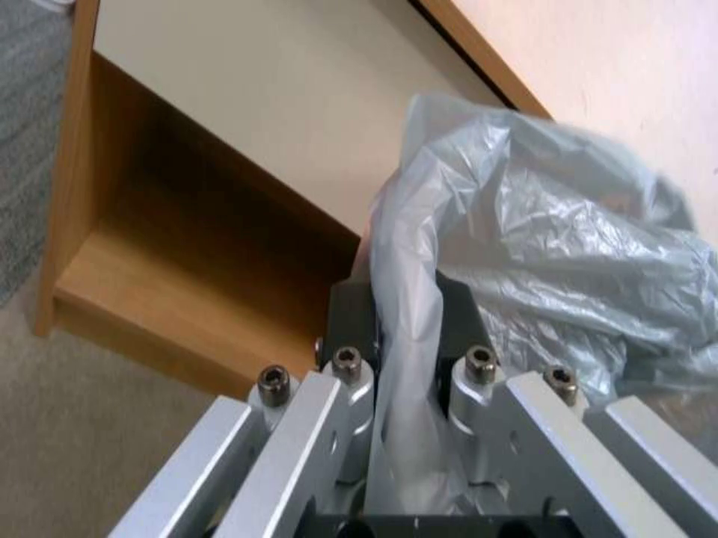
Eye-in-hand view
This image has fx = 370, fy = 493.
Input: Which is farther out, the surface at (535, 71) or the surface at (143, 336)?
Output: surface at (535, 71)
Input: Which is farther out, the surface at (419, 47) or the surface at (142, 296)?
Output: surface at (142, 296)
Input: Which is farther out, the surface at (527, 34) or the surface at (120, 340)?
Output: surface at (527, 34)
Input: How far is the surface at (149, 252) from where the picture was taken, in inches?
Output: 17.5
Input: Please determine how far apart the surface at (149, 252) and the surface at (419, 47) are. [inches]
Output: 14.4
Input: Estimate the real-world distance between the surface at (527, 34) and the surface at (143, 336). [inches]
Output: 25.6
